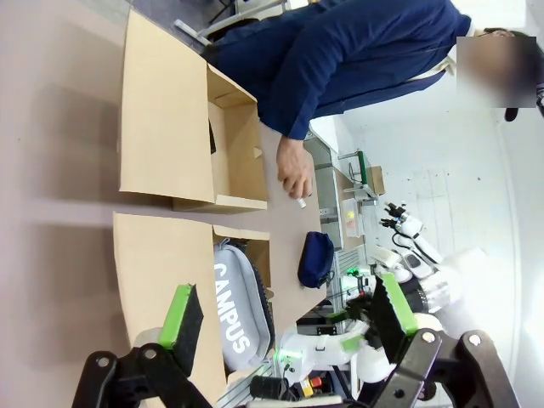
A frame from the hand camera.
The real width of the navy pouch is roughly 10.6 centimeters.
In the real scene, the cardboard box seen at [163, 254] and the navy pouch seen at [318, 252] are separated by 76.4 centimeters, point to point.
